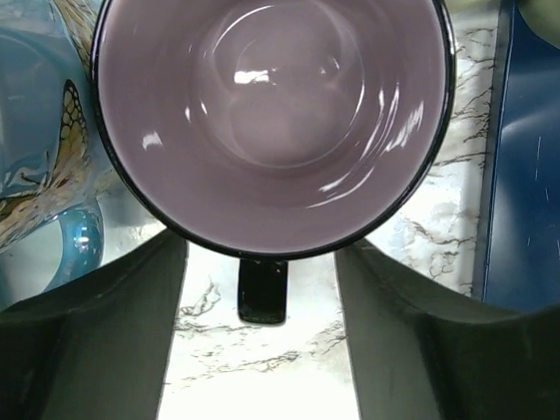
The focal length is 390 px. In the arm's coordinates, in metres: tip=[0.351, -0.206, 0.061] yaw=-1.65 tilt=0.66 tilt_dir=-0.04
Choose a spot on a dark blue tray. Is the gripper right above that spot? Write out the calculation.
Dark blue tray: pixel (535, 247)
Where the gripper would land: (260, 234)
Gap right in the image: about 0.132 m
Gap up in the image: about -0.020 m
Image right, in the arm's axes = (cos(yaw), sin(yaw)) = (cos(-1.65), sin(-1.65)) = (-0.079, -0.997)
Image up, in the arm's axes = (-sin(yaw), cos(yaw)) = (0.997, -0.079)
Move = gap right * image right + gap up * image up = 0.132 * (-0.079, -0.997) + (-0.020) * (0.997, -0.079) = (-0.030, -0.130) m
New position = tip + move = (0.351, -0.206) + (-0.030, -0.130) = (0.321, -0.336) m
Distance to move = sqrt((-0.030)^2 + (-0.130)^2) = 0.133 m
Lined up (within 0.02 m)? 0.133 >= 0.02, so no
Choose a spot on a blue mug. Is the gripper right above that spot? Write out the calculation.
Blue mug: pixel (33, 165)
Where the gripper would land: (260, 234)
Gap right in the image: about -0.044 m
Gap up in the image: about 0.038 m
Image right, in the arm's axes = (cos(yaw), sin(yaw)) = (cos(-1.65), sin(-1.65)) = (-0.079, -0.997)
Image up, in the arm's axes = (-sin(yaw), cos(yaw)) = (0.997, -0.079)
Move = gap right * image right + gap up * image up = -0.044 * (-0.079, -0.997) + 0.038 * (0.997, -0.079) = (0.041, 0.041) m
New position = tip + move = (0.351, -0.206) + (0.041, 0.041) = (0.392, -0.165) m
Distance to move = sqrt(0.041^2 + 0.041^2) = 0.058 m
Lined up (within 0.02 m)? 0.058 >= 0.02, so no
